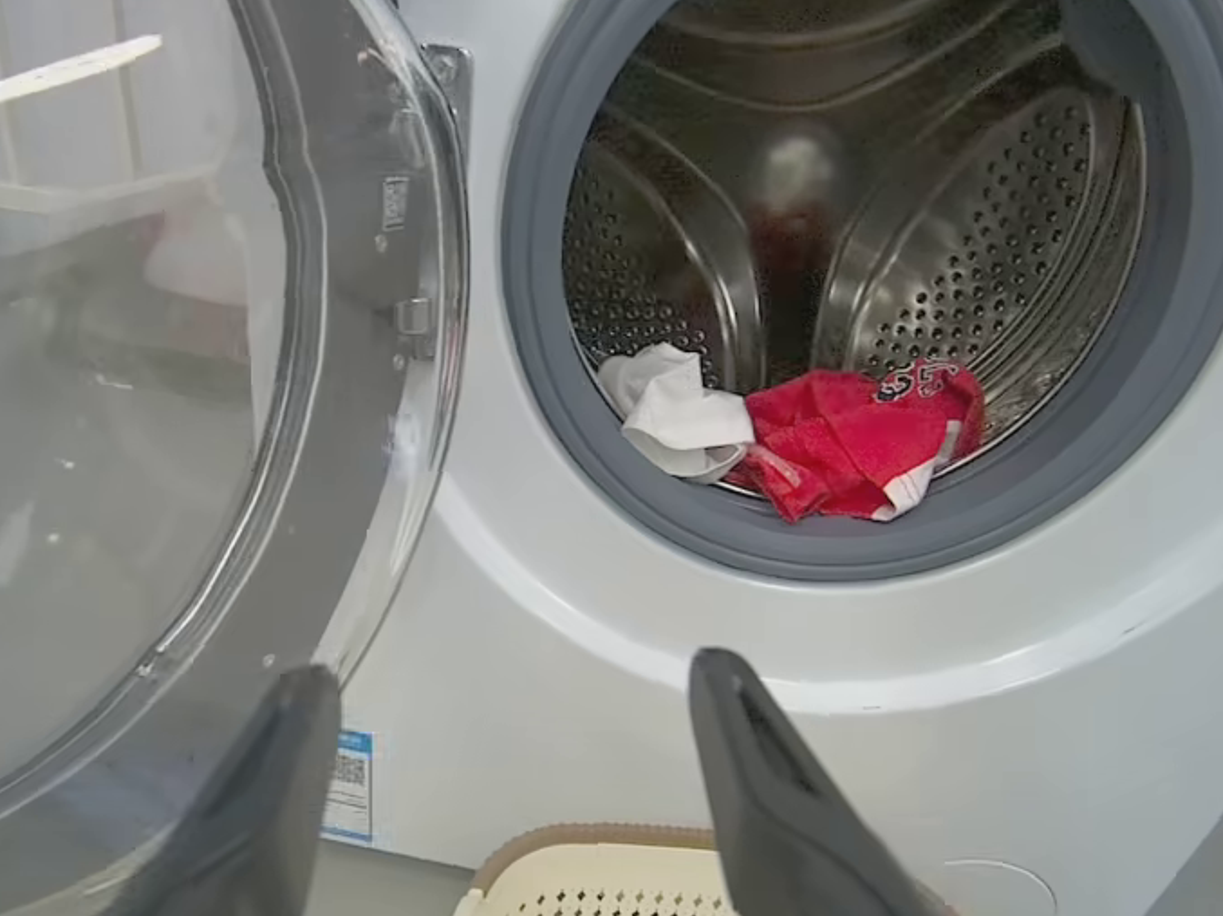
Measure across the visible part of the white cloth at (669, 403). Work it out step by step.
Physical size ≈ 8.9 cm
Edges: (622, 356), (732, 466)
Apparent size = √((732 − 622)² + (466 − 356)²) = 156 px
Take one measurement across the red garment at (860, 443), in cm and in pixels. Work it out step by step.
Physical size ≈ 12.2 cm
Edges: (748, 454), (982, 433)
Apparent size = √((982 − 748)² + (454 − 433)²) = 235 px
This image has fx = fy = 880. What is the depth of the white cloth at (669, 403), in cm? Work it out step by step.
Distance = focal length × physical size / apparent size = 880 × 8.9 / 156 = 50.2 cm
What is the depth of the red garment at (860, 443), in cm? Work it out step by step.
Distance = focal length × physical size / apparent size = 880 × 12.2 / 235 = 45.7 cm
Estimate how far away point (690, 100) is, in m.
0.62
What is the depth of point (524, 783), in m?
0.54
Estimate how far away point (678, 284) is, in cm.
67.6
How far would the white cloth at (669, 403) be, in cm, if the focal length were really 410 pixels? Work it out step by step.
Distance = focal length × physical size / apparent size = 410 × 8.9 / 156 = 23.4 cm
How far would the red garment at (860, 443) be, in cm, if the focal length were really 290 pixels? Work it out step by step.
Distance = focal length × physical size / apparent size = 290 × 12.2 / 235 = 15.1 cm
